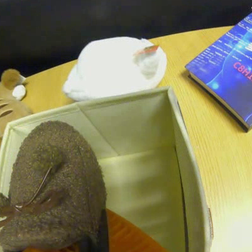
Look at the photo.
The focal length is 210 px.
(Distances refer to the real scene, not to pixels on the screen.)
Q1. What's the as-the-crow-flies distance from the point at (x=144, y=130) to the point at (x=25, y=123)? A rough figure will do.
A1. Looks like 145 mm.

Q2. Of the point at (x=211, y=147) and the point at (x=37, y=31), which one is farther from the camera?
A2. The point at (x=37, y=31) is more distant.

Q3. Compare the point at (x=58, y=89) with the point at (x=90, y=95): which one is closer to the camera?
A3. The point at (x=90, y=95) is closest.

Q4. the depth at the point at (x=144, y=130)? A rough figure will do.
A4. Roughly 259 mm.

Q5. Let me know the depth of the point at (x=25, y=123). A rough figure will do.
A5. The depth is 217 mm.

